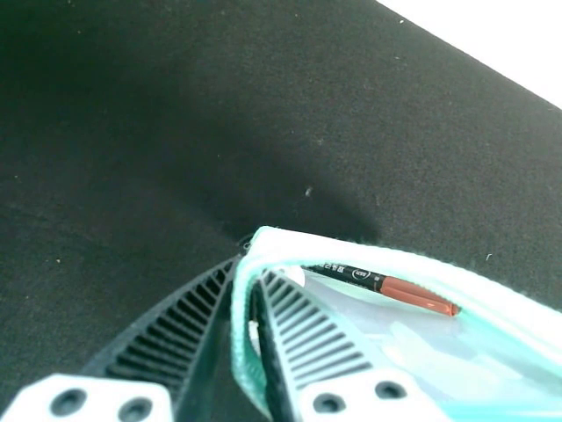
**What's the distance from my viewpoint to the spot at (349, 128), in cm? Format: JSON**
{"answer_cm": 26.9}

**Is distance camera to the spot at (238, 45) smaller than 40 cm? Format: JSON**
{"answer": true}

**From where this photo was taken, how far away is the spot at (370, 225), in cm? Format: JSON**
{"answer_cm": 27.2}

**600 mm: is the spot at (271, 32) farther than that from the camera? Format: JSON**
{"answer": false}

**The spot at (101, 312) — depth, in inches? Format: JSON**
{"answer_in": 9.4}

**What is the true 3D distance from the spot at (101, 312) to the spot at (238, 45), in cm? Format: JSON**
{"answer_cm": 18.5}

